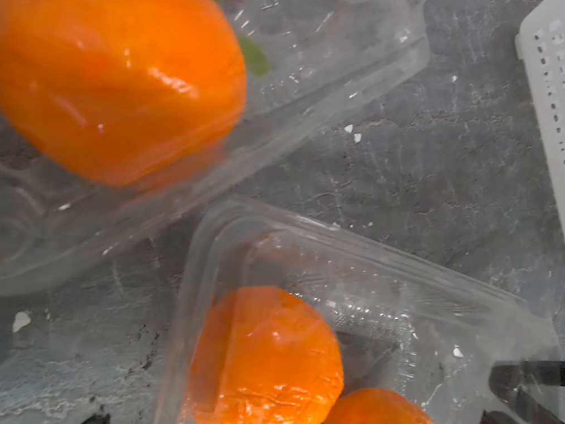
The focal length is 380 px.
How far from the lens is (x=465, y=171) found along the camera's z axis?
260 millimetres

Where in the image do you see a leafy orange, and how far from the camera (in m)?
(110, 58), 0.088 m

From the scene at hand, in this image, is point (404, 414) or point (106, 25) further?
point (404, 414)

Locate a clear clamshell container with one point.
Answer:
(343,267)

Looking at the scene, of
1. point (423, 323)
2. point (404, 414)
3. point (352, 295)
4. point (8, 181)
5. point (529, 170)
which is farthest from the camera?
point (529, 170)

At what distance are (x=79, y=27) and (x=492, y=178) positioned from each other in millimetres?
277

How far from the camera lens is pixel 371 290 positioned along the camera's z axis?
0.675ft

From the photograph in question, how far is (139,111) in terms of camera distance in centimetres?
9.4

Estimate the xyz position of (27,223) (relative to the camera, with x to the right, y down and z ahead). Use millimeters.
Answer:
(-88, 4, 134)

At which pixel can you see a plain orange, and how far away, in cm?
(265, 374), 12.9 cm

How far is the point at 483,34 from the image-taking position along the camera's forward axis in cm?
28.9

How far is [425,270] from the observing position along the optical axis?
22.9 cm

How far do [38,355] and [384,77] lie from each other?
0.704 feet

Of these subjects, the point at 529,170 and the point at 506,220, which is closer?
the point at 506,220

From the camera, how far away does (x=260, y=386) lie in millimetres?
127

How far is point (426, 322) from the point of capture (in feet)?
0.738

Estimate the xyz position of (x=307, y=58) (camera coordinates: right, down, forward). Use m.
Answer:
(0.014, -0.075, 0.202)

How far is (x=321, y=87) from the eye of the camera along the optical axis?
20.5 centimetres

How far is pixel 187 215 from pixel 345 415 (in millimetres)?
103

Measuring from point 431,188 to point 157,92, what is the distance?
19.4cm
